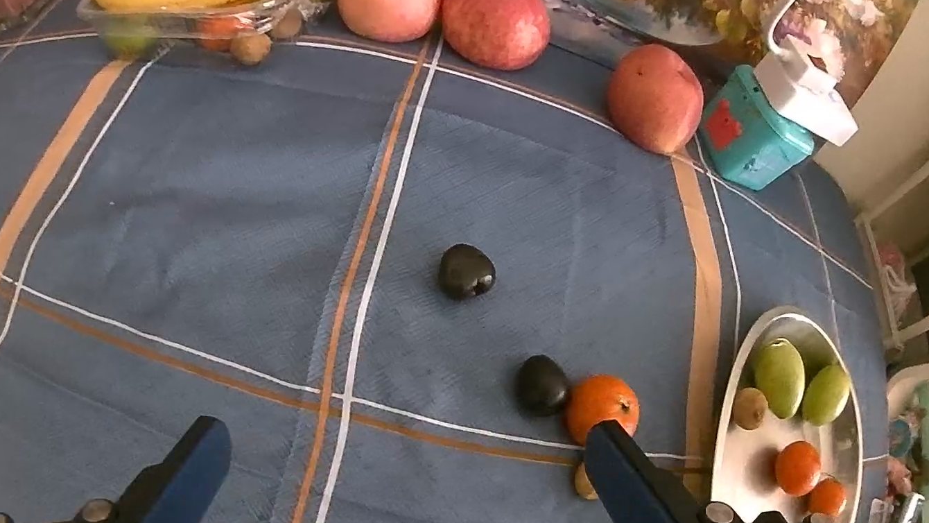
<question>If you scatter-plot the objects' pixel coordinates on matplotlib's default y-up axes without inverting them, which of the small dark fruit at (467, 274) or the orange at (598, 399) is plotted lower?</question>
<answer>the small dark fruit</answer>
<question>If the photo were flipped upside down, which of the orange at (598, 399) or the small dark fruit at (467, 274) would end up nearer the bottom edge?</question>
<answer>the small dark fruit</answer>
